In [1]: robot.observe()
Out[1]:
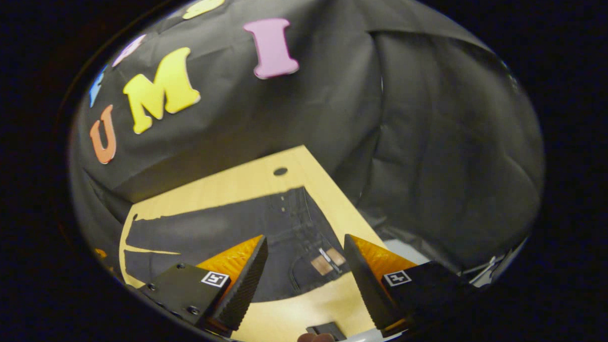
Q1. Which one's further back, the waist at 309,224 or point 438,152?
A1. point 438,152

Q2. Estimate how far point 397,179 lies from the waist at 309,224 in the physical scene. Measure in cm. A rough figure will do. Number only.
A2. 65

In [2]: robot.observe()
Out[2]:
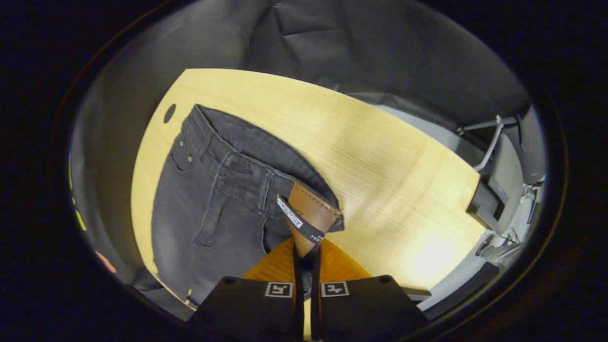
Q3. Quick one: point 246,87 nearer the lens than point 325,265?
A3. No

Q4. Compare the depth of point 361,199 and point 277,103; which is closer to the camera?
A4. point 361,199

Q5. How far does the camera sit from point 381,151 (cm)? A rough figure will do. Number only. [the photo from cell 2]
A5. 14

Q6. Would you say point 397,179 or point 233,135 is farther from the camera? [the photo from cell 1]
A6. point 397,179

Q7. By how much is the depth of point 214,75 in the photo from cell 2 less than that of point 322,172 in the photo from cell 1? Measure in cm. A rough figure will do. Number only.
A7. 32

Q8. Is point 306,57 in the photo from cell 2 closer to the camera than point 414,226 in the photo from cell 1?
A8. Yes

